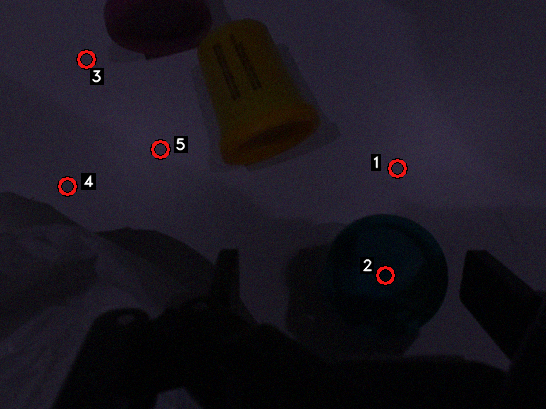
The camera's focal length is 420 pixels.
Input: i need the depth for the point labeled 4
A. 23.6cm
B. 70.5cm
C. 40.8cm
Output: A
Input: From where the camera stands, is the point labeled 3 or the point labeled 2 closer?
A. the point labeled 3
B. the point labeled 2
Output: B
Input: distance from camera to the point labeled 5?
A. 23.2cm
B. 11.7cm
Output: A
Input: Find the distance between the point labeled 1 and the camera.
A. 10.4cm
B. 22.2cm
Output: B
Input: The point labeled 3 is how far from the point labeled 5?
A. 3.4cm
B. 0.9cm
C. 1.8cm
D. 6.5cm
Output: D
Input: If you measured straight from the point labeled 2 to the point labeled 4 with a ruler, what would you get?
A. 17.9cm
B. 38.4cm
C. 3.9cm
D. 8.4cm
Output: A
